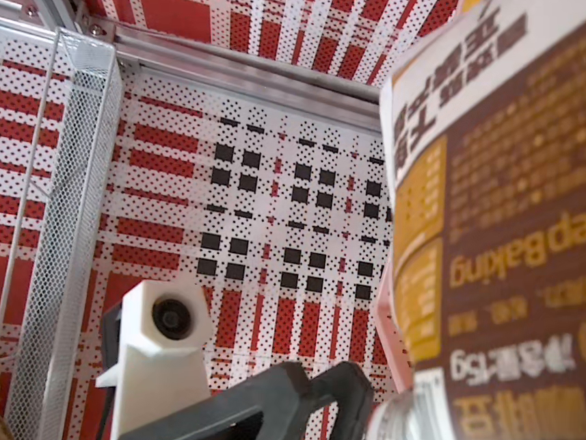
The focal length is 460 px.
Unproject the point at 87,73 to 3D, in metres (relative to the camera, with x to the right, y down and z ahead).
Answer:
(-0.211, -0.140, 0.572)

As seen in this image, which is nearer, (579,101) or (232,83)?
(579,101)

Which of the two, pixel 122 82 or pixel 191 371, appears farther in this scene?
pixel 122 82

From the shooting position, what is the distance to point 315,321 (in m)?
0.611

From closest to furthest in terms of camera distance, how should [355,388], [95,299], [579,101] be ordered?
[579,101]
[355,388]
[95,299]

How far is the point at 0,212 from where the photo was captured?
58.8 centimetres

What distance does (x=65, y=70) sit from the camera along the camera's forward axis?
2.077ft

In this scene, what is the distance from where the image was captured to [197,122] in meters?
0.648

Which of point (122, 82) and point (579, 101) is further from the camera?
point (122, 82)

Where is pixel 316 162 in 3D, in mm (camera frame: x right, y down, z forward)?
(38, -72, 664)

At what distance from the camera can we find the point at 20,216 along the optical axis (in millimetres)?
531

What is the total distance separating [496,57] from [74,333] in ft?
1.672

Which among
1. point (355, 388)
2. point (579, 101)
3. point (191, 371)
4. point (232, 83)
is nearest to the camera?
point (579, 101)

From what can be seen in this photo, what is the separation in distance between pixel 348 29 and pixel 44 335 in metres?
0.454

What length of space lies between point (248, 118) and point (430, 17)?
26.4cm

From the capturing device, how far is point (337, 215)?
65.2 centimetres

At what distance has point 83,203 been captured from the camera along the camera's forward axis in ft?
1.619

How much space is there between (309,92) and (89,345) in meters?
0.394

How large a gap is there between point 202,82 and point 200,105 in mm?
27

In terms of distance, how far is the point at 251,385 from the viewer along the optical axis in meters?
0.162

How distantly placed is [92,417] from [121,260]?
0.554 feet

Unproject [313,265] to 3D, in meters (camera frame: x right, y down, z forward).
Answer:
(0.032, 0.060, 0.629)

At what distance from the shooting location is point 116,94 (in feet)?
1.839
